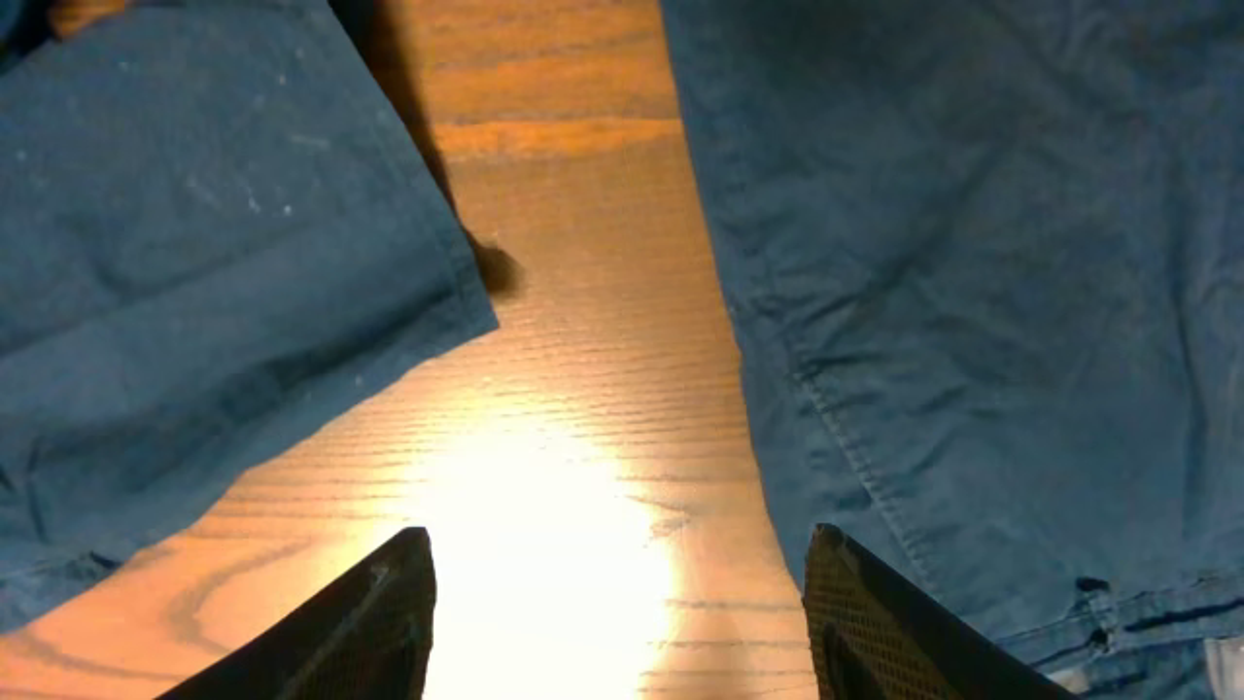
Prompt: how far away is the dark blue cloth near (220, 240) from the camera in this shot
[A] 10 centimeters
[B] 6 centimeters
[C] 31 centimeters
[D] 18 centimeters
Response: [C] 31 centimeters

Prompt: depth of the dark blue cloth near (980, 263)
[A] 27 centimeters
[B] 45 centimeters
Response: [A] 27 centimeters

